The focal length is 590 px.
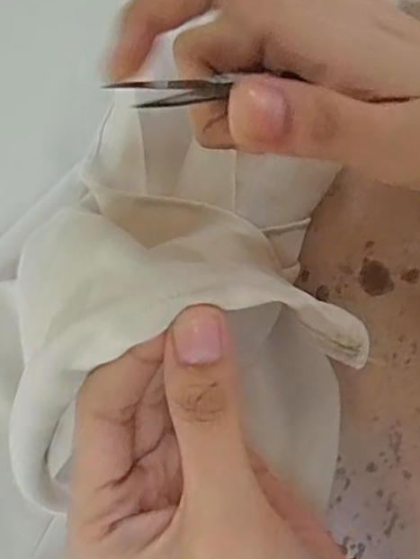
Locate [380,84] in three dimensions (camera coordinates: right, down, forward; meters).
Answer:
(0.047, -0.054, 0.160)

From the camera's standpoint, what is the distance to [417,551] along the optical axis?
25.3 cm

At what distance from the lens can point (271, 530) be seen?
147 mm

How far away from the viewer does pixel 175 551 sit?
15.4 cm

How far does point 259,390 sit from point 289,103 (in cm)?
14.0

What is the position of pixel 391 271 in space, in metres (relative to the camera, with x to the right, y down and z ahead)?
(0.088, -0.004, 0.283)

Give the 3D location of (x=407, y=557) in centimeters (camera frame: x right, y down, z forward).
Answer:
(8.4, 11.7, 25.3)

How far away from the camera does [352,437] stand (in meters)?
0.27

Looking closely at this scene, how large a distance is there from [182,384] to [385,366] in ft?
0.49

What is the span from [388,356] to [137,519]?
153mm

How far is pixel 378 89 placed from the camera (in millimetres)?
160

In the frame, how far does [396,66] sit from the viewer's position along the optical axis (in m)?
0.16

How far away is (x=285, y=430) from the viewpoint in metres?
0.25

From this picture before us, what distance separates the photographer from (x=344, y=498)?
0.847 ft

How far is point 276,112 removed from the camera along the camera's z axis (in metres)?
0.14
